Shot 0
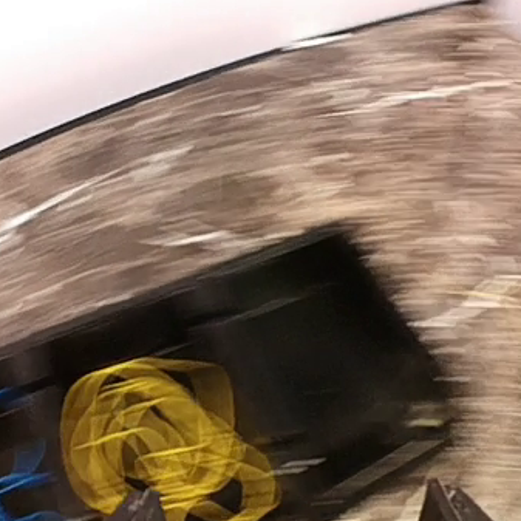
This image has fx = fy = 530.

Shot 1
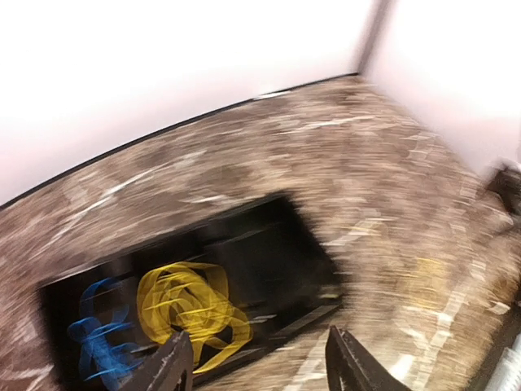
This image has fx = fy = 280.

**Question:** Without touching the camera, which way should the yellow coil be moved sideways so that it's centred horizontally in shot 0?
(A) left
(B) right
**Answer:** (B) right

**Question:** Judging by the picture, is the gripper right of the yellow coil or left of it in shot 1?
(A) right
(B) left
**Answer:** (A) right

